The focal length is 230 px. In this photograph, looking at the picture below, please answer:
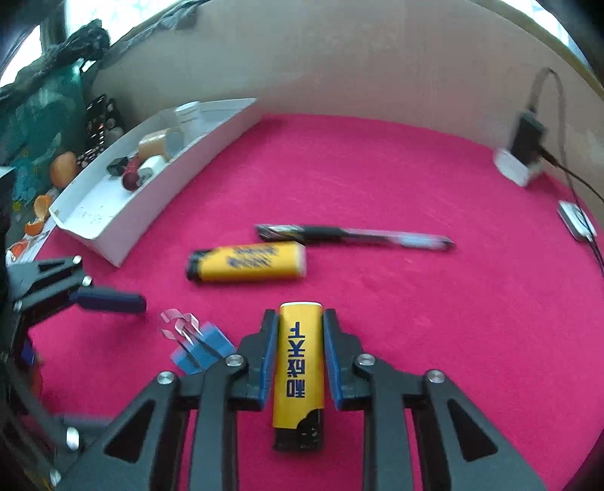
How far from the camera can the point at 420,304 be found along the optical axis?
0.126 m

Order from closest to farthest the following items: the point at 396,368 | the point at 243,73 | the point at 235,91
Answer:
the point at 396,368 → the point at 243,73 → the point at 235,91

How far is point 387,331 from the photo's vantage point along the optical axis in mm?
119

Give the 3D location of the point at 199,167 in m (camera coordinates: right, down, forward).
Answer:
(-0.115, -0.100, 0.234)

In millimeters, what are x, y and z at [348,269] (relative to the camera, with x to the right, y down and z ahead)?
(31, 9, 147)

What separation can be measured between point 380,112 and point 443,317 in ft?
1.040

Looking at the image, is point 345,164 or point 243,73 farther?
point 243,73

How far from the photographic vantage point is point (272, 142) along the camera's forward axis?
0.269 m

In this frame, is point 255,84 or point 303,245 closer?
point 303,245

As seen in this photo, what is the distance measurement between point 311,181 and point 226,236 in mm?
93

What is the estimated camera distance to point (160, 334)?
12.8 centimetres

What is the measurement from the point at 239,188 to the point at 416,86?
0.295 metres

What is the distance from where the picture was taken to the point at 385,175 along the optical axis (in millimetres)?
208

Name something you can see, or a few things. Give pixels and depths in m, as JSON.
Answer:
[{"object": "red table", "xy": [415, 181], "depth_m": 0.200}, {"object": "yellow lighter", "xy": [299, 373], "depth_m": 0.096}]

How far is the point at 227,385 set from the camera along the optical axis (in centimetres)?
6.4

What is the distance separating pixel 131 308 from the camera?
12.3cm

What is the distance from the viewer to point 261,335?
94mm

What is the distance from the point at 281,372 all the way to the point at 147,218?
0.611 feet
